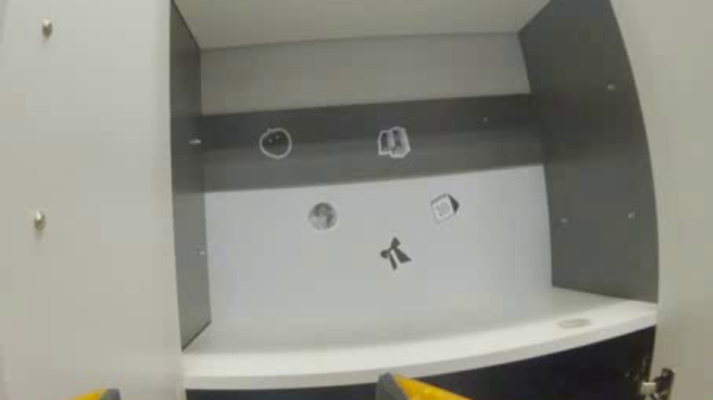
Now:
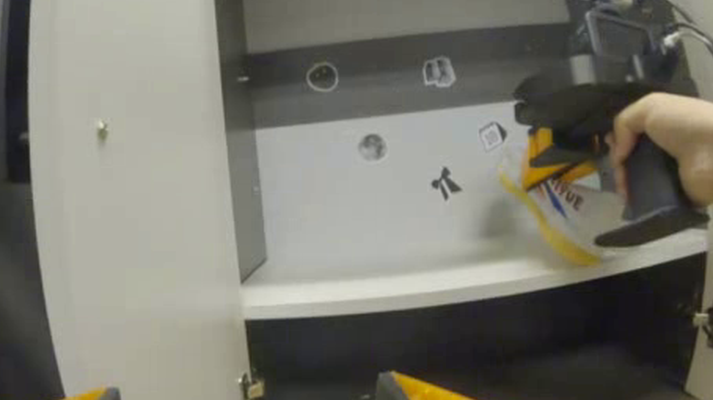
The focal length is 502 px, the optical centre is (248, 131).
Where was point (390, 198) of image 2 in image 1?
[337, 268]
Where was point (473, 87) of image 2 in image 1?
[427, 158]
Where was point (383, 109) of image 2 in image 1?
[336, 177]
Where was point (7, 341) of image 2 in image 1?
out of view
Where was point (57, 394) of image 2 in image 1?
out of view
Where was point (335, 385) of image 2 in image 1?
out of view
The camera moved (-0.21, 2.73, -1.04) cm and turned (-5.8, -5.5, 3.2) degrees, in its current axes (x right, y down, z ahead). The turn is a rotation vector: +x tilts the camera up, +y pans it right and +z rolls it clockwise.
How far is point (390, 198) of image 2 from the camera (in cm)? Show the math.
In image 1: (337, 268)
Lens distortion: too large to triangulate
Depth by eye ≈ 63.6 cm
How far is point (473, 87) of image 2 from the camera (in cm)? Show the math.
In image 1: (427, 158)
Lens distortion: too large to triangulate
Depth by eye ≈ 63.2 cm
